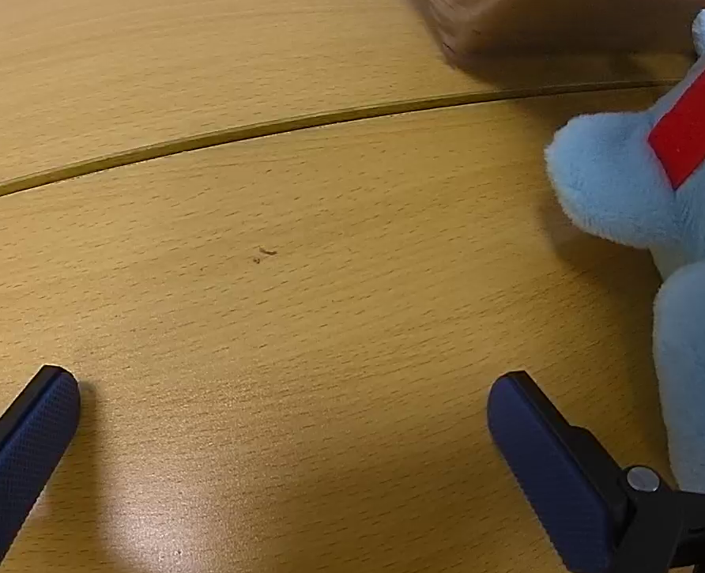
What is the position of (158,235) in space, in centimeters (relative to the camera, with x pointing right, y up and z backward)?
(-6.9, 1.8, -16.4)

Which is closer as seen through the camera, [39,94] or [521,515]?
[521,515]

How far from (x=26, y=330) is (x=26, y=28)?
8.96 inches

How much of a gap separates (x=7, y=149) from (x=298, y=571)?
21.1 cm

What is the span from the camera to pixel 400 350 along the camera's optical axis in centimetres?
15.5

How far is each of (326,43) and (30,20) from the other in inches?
8.03

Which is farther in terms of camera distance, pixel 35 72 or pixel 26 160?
pixel 35 72

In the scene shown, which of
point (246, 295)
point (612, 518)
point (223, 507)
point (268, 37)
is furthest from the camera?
point (268, 37)

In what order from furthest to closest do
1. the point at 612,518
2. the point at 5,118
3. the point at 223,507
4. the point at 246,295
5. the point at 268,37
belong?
the point at 268,37
the point at 5,118
the point at 246,295
the point at 223,507
the point at 612,518

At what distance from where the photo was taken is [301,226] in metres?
0.17

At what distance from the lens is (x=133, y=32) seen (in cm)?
23.2

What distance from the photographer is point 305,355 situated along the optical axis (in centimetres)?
15.0

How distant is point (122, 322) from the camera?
146 millimetres

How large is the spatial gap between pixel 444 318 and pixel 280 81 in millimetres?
136

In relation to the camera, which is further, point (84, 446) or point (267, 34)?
point (267, 34)

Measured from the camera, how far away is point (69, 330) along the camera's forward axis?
0.465 ft

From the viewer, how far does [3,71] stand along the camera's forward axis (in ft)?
0.68

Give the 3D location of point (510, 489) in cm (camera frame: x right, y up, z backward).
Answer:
(5.0, -6.3, -13.7)

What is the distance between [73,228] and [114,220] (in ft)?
0.06

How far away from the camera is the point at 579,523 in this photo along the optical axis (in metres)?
0.08

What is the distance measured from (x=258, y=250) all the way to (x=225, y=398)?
53 mm

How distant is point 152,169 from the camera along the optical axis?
7.01 inches

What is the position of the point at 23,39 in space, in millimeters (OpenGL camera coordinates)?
(-203, 151, -224)
